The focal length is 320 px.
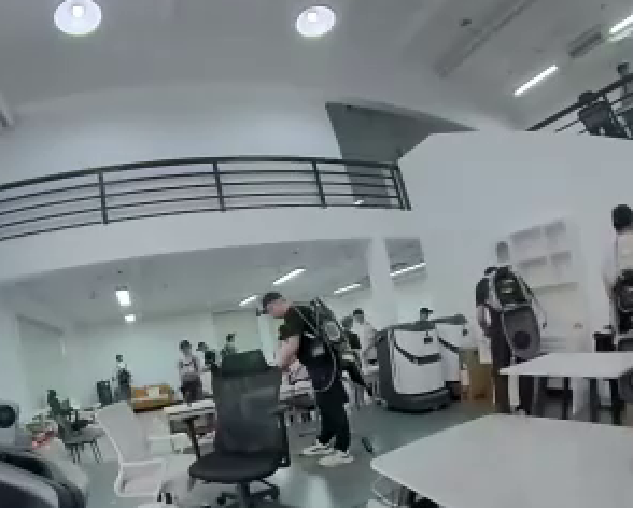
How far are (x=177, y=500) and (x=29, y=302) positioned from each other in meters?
4.091

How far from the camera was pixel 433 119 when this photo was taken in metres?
6.829

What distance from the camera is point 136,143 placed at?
13.227 ft

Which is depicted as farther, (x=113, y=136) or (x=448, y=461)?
(x=113, y=136)

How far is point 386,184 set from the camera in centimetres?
581.6

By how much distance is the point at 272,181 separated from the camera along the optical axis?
4.765 metres

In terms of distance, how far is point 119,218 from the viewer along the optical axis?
365.4 cm

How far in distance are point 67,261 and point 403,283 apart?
5565mm

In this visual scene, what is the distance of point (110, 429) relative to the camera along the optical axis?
1.407 m

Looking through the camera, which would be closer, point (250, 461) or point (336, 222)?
point (250, 461)

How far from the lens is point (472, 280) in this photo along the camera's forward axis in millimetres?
4723

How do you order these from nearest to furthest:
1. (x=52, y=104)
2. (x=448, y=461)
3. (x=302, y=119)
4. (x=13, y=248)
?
1. (x=448, y=461)
2. (x=13, y=248)
3. (x=52, y=104)
4. (x=302, y=119)

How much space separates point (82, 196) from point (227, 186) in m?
1.898

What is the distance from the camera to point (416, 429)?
124.78 inches

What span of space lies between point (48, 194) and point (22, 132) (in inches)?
44.69

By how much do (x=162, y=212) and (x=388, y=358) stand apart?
342.2 cm

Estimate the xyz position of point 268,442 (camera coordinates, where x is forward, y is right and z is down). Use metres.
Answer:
(1.792, -0.239, 1.150)

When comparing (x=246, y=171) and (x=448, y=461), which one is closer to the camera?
(x=448, y=461)

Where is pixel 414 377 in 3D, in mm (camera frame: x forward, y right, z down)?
(3931, 1253, 1411)

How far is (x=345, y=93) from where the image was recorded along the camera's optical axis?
5775mm

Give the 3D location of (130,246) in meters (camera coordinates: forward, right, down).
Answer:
(3.568, -2.186, -0.201)

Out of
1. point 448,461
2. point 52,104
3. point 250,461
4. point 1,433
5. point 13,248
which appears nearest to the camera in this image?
point 1,433

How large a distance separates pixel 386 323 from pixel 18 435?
5.109 metres
